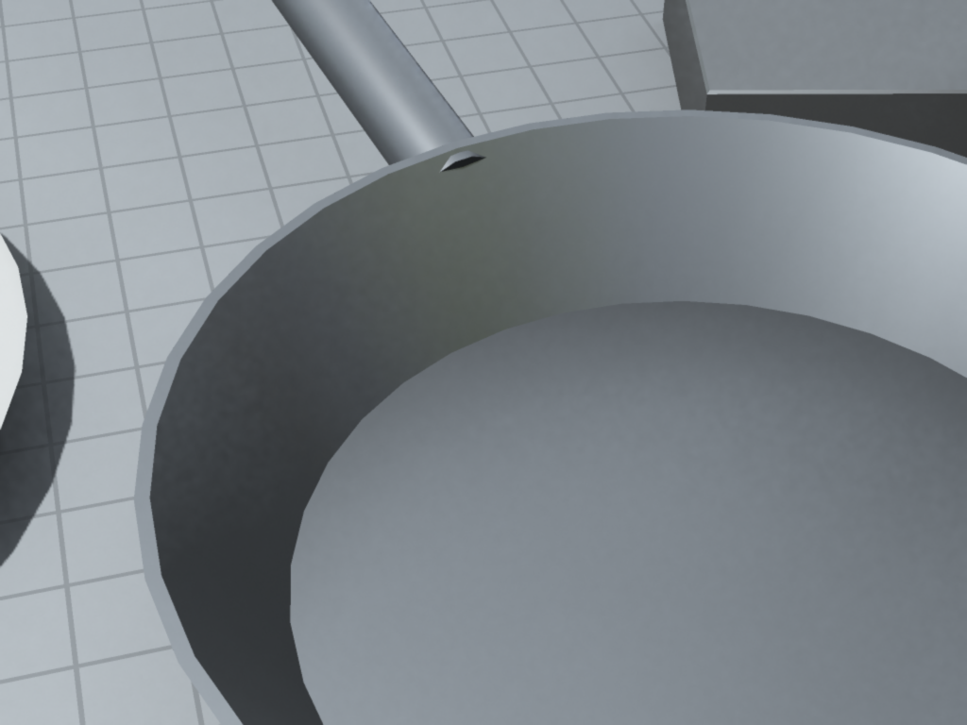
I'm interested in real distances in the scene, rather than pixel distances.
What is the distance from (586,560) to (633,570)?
10 mm

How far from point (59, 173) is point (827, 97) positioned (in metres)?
0.22

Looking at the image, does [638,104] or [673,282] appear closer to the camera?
[673,282]

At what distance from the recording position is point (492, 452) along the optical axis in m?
0.38

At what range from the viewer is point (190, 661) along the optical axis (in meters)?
0.28

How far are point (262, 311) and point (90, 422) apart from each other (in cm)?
5.8

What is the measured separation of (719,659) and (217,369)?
0.12 metres

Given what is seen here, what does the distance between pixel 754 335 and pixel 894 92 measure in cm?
8.9

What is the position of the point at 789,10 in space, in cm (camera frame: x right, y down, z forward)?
(9.1, -10.4, 48.5)

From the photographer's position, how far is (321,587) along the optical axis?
350 mm

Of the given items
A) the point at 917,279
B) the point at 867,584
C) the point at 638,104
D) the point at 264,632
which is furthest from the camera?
the point at 638,104

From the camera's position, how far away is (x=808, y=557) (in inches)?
14.08

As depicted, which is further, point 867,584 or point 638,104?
point 638,104

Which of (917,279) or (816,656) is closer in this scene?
(816,656)

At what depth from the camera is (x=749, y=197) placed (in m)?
0.42

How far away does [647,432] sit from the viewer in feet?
1.27

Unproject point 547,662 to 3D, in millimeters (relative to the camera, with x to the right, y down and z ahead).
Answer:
(13, 61, 335)

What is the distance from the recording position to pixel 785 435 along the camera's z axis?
1.270 feet

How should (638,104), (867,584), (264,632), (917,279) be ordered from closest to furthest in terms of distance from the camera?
(264,632)
(867,584)
(917,279)
(638,104)

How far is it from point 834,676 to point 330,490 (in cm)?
11.8

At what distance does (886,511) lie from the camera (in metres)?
0.37

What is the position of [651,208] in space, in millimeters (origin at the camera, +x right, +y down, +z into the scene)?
(43, -40, 420)

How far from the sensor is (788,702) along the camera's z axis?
0.33 metres
